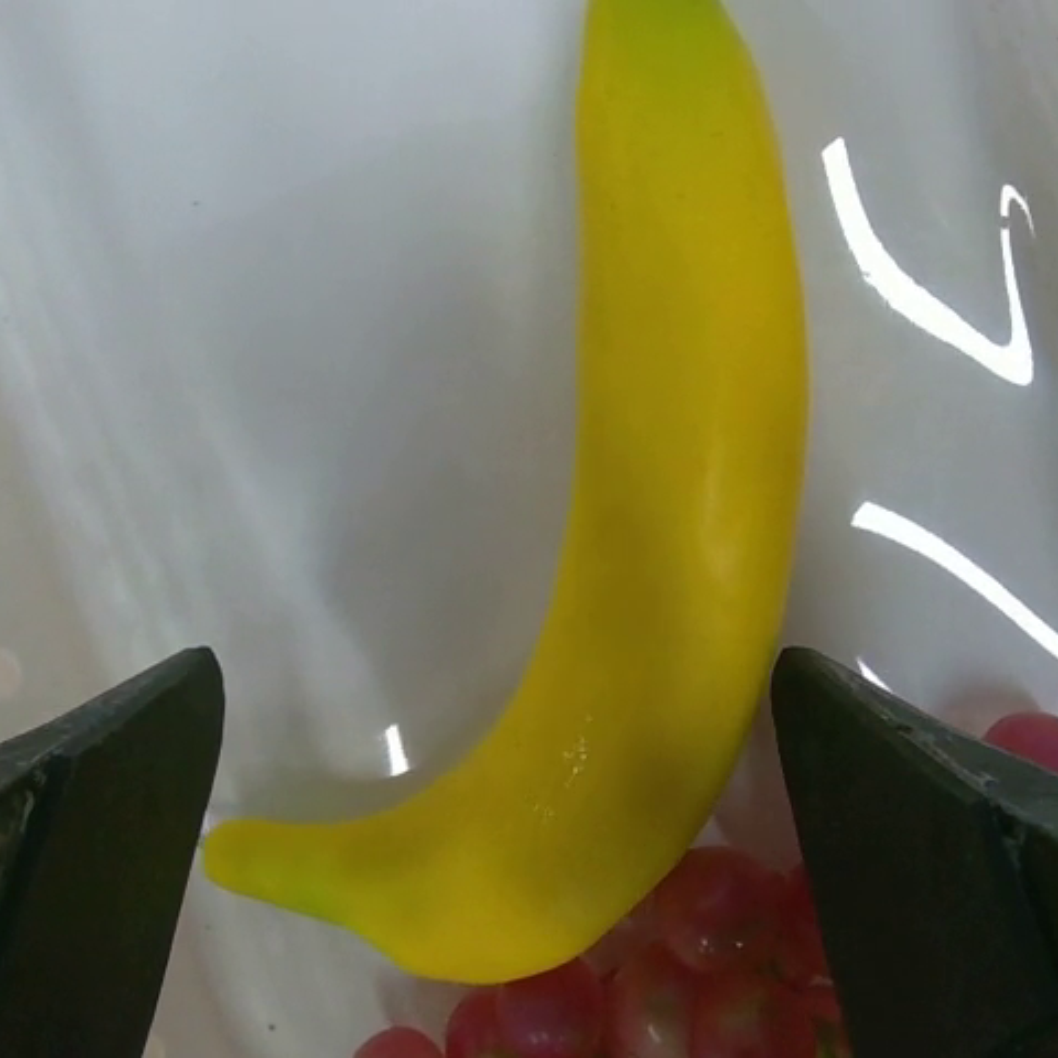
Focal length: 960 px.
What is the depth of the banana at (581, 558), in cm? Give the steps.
True size ≈ 12.8 cm
Opposite edges: (397, 962), (774, 138)
Size in pixels = sqrt((774 - 397)^2 + (962 - 138)^2) = 906 px
Depth = focal length * true size / size in pixels = 960 * 12.8 / 906 = 13.6 cm
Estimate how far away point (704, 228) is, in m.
0.117
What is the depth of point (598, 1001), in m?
0.150
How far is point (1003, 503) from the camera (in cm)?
14.9
